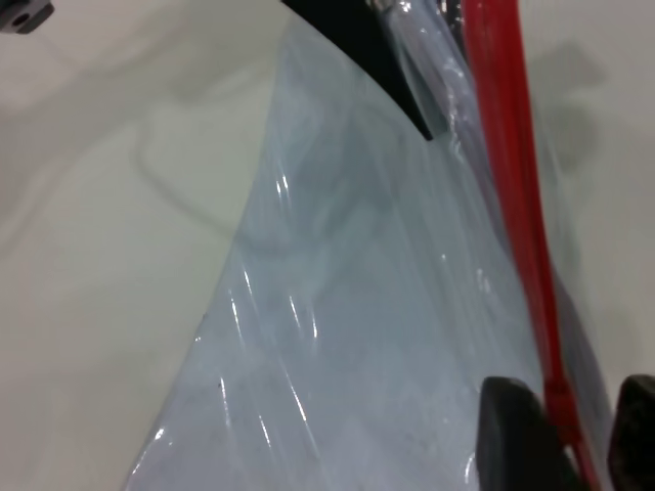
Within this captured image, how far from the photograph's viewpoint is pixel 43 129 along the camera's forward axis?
0.387m

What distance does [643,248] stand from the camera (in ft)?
0.817

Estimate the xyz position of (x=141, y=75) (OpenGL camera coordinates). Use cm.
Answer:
(-10.7, 10.5, -37.3)

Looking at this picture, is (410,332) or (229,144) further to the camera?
(229,144)

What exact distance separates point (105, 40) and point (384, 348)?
271mm

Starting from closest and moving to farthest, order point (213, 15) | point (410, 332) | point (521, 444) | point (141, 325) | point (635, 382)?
point (521, 444), point (635, 382), point (410, 332), point (141, 325), point (213, 15)

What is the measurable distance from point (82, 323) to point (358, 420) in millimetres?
162

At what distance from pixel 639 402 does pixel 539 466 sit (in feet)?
0.119

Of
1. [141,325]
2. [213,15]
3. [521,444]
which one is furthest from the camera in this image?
[213,15]

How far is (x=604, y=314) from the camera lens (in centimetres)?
24.7

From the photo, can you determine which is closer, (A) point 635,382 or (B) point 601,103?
(A) point 635,382

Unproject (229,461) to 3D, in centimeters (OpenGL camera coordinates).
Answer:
(-4.1, -9.5, -28.0)

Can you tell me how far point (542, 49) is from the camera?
28.9 centimetres

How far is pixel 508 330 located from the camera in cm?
24.1

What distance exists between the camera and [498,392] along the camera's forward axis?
0.379 feet

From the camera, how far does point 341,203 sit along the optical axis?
11.61 inches

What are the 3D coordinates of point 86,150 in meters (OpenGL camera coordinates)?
(-0.138, 0.059, -0.369)

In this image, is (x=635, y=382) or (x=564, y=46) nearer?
(x=635, y=382)

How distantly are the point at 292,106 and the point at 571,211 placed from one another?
0.148 m

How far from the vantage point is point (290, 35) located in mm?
343

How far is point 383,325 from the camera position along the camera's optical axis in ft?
0.852

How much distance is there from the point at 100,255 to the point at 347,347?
15.6 cm

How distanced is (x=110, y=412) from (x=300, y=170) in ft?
0.500
